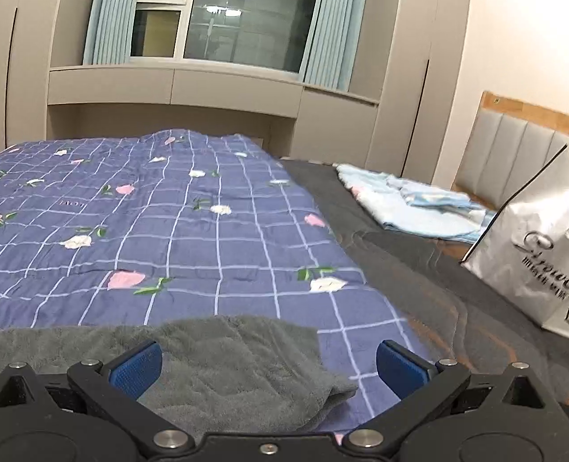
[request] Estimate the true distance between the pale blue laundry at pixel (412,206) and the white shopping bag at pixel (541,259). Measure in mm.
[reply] ~506 mm
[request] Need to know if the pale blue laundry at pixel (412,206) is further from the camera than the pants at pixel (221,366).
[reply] yes
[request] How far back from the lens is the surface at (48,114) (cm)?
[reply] ~137 cm
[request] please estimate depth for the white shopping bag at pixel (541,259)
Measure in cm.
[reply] ~46 cm
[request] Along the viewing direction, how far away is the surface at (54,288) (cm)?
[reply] ~30 cm
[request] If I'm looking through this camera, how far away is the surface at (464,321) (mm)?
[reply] ~452 mm
